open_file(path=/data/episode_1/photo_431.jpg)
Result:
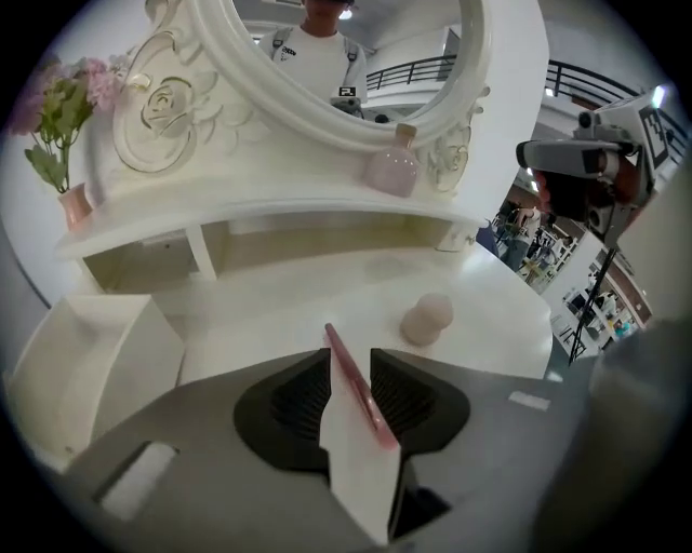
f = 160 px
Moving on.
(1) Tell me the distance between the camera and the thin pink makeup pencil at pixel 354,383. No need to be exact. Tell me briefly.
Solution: Its depth is about 108mm.
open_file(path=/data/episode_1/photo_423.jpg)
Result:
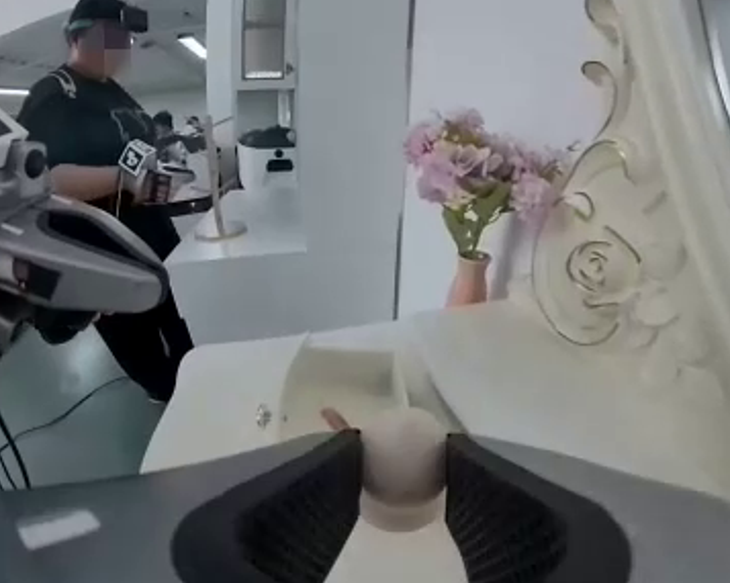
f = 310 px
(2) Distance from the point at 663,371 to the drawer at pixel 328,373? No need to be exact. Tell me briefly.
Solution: About 307mm, straight-line.
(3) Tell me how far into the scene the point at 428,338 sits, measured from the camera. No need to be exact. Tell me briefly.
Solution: Looks like 296mm.
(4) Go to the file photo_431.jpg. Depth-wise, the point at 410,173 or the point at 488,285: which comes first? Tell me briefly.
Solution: The point at 410,173 is closer to the camera.
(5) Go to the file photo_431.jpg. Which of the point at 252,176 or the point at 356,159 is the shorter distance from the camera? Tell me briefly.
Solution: Pretty sure it's the point at 252,176.
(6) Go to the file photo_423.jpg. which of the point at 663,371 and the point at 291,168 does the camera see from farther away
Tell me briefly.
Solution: The point at 291,168 lies farther out.
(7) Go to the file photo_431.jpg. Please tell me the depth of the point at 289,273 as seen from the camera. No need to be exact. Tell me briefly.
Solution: It's 184mm away.
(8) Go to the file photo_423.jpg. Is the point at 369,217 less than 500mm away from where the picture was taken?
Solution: no
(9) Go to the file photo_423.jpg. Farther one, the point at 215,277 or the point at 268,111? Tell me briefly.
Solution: Looks like the point at 268,111.
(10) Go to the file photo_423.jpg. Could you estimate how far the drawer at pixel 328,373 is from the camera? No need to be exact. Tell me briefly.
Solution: Close to 332mm.
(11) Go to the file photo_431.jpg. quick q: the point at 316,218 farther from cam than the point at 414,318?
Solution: yes
